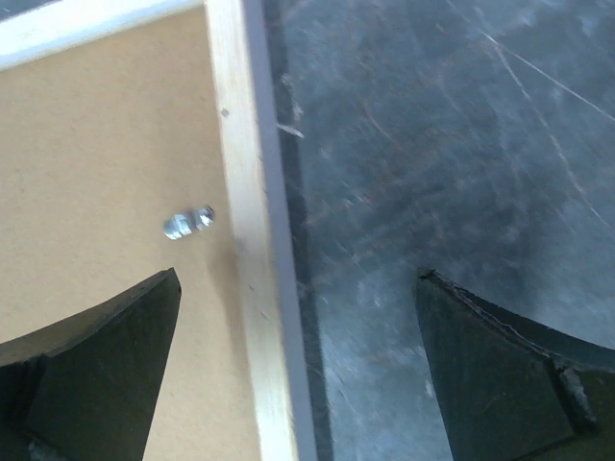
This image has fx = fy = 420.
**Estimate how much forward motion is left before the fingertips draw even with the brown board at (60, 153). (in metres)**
0.071 meters

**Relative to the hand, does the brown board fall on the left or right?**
left

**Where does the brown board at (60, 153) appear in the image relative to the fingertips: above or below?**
above

